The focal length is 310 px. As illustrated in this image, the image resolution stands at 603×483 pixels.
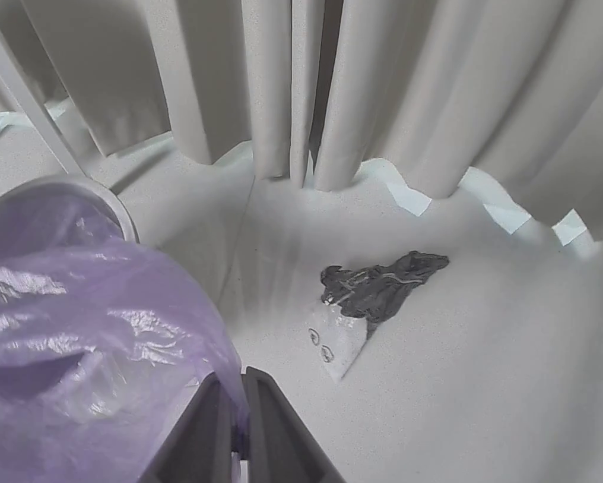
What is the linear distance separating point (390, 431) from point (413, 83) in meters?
0.479

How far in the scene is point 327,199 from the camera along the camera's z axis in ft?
1.800

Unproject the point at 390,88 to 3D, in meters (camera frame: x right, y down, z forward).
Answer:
(0.136, -0.218, 0.418)

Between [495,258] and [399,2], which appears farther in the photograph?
[495,258]

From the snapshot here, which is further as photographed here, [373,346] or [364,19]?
[373,346]

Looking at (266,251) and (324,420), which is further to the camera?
(266,251)

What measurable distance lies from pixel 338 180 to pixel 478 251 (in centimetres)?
28.3

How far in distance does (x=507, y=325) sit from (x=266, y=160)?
0.482 meters

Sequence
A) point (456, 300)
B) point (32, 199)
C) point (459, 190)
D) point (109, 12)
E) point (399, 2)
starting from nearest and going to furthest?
point (32, 199), point (399, 2), point (109, 12), point (456, 300), point (459, 190)

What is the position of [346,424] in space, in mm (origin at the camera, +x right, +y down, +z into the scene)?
(67, 243, 387)

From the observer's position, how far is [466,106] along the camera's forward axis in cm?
37.6

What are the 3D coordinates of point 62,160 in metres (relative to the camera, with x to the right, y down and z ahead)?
(-0.369, -0.123, 0.375)

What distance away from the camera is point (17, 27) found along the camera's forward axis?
39.4 cm

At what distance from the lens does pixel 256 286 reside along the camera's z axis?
0.467 metres

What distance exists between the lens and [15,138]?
21.73 inches

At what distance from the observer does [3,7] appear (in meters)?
0.340

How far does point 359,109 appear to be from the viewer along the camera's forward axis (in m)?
0.385

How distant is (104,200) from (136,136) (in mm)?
374

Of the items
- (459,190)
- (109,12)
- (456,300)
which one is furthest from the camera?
(459,190)

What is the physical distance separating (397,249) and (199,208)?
348 mm

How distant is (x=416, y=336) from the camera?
0.452 m

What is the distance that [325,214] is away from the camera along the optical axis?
534 mm

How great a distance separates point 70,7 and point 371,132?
1.588ft
